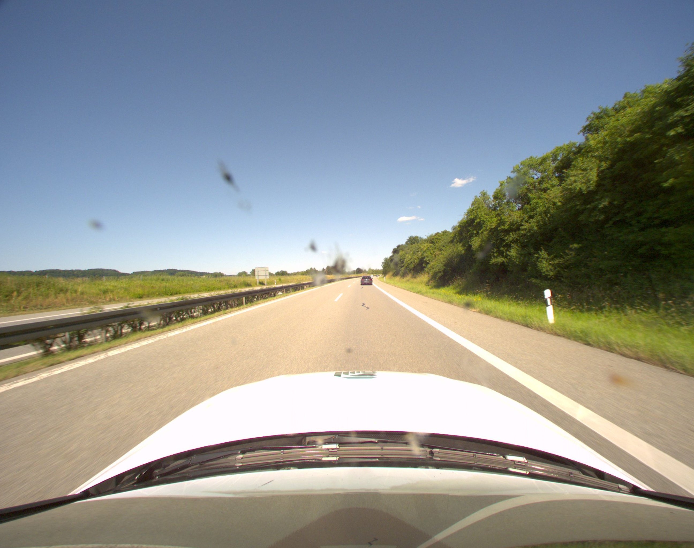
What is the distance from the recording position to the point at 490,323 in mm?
7830

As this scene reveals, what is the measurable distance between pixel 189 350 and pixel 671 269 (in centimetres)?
1354

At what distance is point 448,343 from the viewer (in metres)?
5.74

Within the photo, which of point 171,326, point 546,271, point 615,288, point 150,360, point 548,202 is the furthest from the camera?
point 548,202

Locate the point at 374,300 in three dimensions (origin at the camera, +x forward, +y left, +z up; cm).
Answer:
(1558, -138, -166)

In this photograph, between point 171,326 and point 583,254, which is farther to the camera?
point 583,254

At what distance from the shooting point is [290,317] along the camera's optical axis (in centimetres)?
945

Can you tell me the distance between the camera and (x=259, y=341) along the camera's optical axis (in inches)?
240

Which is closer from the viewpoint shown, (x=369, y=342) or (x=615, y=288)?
(x=369, y=342)

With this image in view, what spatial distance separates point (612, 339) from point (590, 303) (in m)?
6.05

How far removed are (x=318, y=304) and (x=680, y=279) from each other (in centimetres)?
1314

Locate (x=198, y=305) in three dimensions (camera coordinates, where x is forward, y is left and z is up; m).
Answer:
(9.59, 5.66, -1.20)

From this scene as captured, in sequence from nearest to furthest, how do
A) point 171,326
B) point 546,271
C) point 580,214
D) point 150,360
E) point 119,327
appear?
point 150,360, point 119,327, point 171,326, point 580,214, point 546,271

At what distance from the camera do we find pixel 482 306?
10.3 m

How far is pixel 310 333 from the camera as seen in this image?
268 inches

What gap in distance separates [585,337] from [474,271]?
648 inches

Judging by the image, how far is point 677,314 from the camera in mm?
6948

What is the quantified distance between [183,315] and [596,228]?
16405mm

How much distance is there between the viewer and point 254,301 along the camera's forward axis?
1406cm

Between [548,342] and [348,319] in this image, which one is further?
[348,319]

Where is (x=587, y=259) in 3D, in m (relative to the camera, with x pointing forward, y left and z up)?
(10.06, -9.13, 0.51)

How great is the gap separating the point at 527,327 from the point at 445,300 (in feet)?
23.3

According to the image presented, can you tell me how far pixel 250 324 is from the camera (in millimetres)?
8192
